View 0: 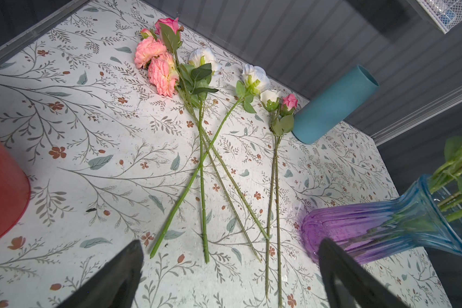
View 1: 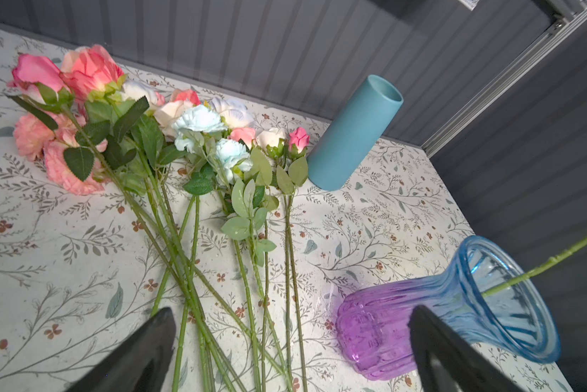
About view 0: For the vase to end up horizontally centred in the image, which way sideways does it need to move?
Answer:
left
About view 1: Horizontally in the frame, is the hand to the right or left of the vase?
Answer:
left
